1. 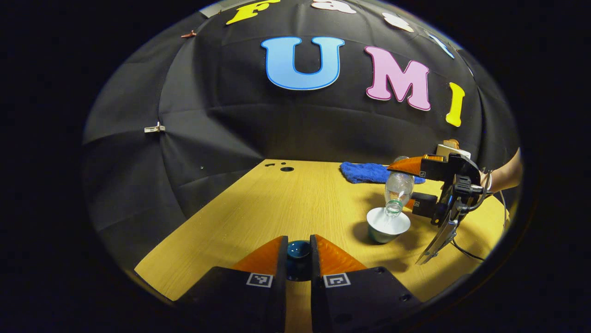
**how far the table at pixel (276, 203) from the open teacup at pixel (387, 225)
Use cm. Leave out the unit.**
25.1

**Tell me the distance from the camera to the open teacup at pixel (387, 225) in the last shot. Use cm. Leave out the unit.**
20.6

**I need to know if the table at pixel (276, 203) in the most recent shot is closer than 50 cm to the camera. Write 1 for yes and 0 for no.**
1

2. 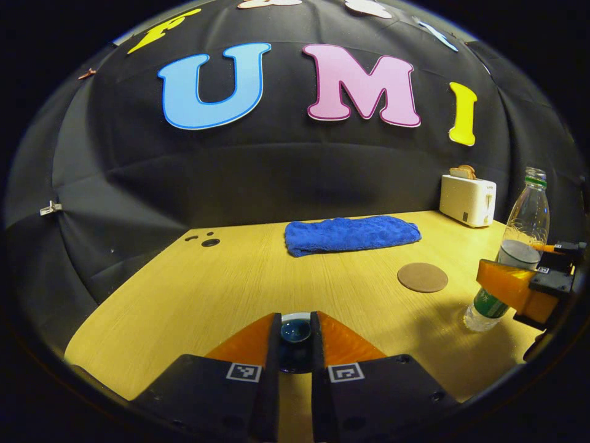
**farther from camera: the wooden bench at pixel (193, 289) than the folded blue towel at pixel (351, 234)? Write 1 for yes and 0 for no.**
0

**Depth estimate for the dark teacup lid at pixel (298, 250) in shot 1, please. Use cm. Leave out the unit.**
11.4

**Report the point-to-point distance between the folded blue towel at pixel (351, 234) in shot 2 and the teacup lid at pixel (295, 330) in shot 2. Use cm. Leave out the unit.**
35.6

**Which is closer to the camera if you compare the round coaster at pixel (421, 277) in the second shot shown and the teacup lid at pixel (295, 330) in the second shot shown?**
teacup lid

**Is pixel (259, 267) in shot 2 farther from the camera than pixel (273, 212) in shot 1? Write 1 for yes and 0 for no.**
1

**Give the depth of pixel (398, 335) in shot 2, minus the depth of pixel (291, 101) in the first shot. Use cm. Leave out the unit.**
-34.3

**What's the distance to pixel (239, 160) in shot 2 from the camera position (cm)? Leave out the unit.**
49.5

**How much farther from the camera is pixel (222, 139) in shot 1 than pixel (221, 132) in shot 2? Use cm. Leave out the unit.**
15.7

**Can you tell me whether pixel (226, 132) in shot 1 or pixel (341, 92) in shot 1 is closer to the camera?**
pixel (341, 92) in shot 1

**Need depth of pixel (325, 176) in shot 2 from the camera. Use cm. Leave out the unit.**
53.4

